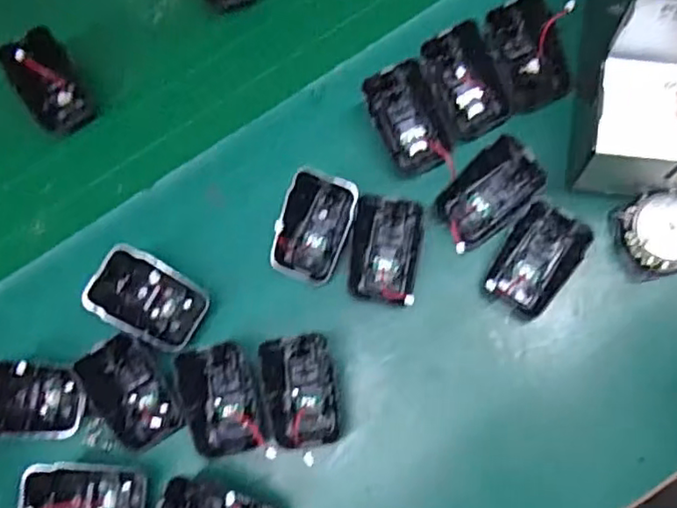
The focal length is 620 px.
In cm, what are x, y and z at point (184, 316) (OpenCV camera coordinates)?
(-10.1, 4.1, 42.1)

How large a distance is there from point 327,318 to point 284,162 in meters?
0.116

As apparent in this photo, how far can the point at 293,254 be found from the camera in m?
0.416

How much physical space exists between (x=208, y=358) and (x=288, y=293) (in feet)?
0.217

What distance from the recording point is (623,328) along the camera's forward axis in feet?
1.255

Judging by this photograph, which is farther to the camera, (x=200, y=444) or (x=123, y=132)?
(x=123, y=132)

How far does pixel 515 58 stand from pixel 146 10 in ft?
0.933

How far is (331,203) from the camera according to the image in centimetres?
41.2

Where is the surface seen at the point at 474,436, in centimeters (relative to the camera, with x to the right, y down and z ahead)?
(8.6, 11.4, 38.3)

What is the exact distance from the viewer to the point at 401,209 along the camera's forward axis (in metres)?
0.407

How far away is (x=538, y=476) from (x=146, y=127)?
0.368m

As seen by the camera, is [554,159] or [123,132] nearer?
[554,159]

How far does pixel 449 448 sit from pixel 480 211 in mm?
153

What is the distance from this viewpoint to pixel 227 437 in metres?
0.398

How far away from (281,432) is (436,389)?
0.100 m

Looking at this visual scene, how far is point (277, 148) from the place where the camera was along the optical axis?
442 millimetres

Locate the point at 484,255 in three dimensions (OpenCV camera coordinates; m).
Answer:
(0.096, 0.001, 0.396)

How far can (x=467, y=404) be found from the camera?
0.386 metres

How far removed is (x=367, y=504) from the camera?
0.385 m

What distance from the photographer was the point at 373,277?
0.405 metres
